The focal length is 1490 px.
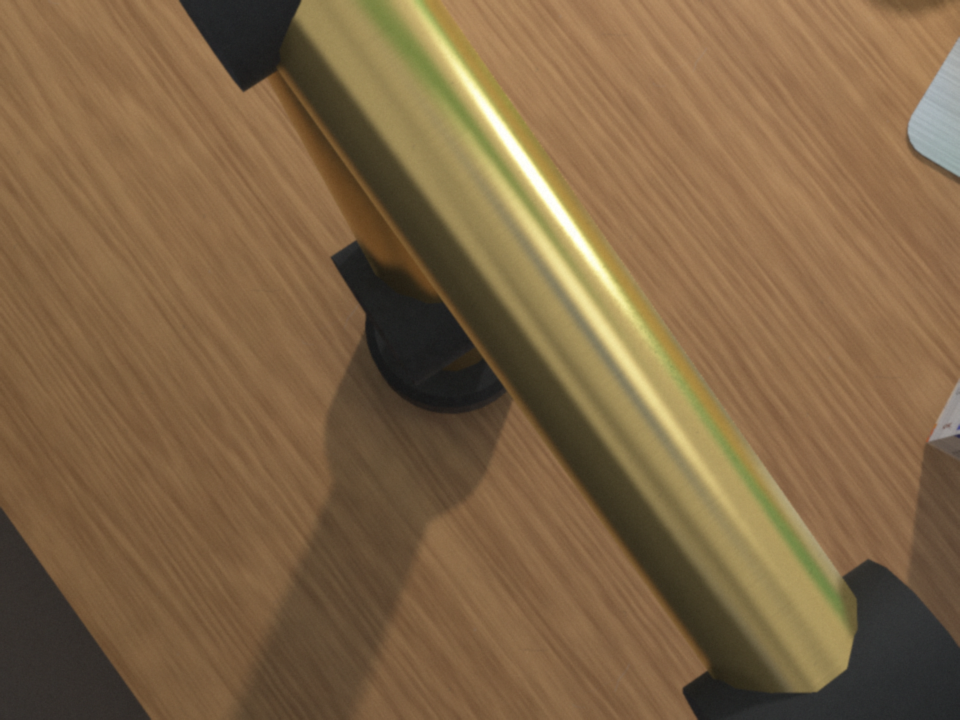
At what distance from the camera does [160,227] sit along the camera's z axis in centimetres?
65.7

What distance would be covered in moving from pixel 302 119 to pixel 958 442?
34.3 cm

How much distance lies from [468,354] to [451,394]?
39mm

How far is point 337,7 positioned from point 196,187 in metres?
0.340

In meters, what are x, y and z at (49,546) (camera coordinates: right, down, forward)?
(-0.185, 0.080, 0.638)

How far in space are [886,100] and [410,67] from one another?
0.388 m

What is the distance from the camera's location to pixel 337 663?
2.074 ft

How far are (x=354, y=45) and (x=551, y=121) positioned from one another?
13.29 inches

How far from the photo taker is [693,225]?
65.7 centimetres

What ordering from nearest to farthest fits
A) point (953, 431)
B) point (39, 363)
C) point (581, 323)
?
1. point (581, 323)
2. point (953, 431)
3. point (39, 363)

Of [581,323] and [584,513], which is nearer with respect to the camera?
[581,323]

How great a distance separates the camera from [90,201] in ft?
2.160

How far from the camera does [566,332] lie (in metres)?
0.342

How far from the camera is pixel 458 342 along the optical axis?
497 mm

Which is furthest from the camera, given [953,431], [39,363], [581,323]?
[39,363]

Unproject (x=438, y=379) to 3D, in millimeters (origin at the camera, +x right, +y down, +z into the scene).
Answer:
(-17, 8, 613)

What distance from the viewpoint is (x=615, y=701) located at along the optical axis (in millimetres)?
630

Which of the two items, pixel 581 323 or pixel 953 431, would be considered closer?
pixel 581 323

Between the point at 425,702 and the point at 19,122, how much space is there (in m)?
0.312

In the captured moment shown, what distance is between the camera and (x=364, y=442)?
644mm

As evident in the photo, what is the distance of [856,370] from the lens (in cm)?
64.9

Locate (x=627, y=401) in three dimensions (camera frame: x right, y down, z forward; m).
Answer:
(0.034, 0.010, 0.345)

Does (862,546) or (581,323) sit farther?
(862,546)
